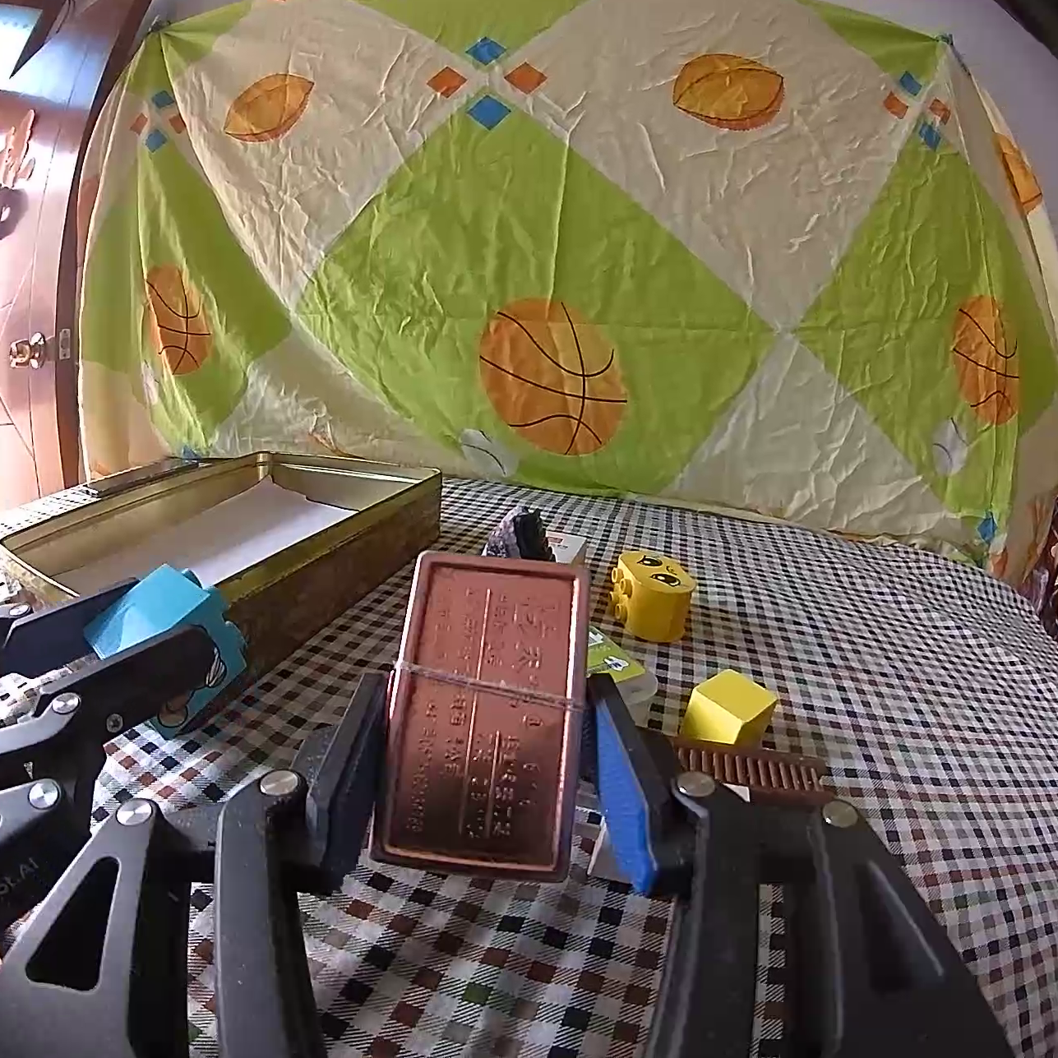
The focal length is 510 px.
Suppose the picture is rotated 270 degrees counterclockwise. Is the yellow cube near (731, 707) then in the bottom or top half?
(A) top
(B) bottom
(B)
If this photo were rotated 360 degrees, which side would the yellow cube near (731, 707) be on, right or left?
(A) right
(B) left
(A)
